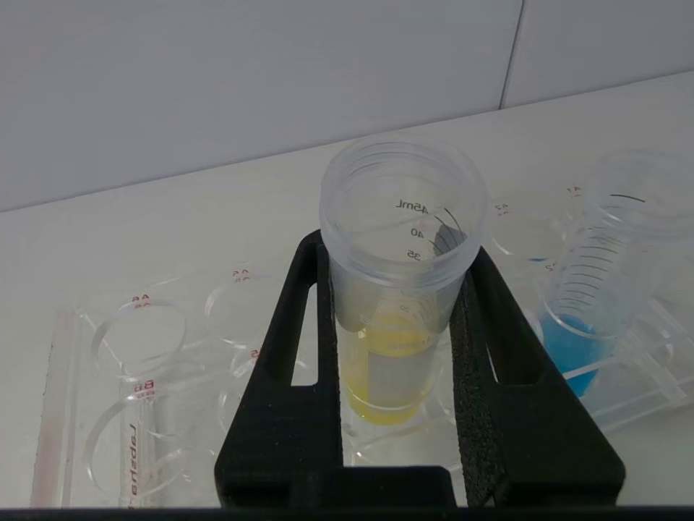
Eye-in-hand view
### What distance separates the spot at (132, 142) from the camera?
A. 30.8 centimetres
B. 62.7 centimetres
A

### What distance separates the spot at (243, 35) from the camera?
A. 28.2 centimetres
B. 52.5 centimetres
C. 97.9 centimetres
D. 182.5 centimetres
A

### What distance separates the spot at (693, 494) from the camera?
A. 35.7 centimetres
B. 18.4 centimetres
B

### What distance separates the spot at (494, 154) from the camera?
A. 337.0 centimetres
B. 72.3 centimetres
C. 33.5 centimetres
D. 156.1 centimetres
C

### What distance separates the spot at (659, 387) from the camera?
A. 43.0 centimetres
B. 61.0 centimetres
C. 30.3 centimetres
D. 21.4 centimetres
D

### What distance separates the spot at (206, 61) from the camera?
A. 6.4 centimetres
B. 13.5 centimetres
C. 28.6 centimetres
C

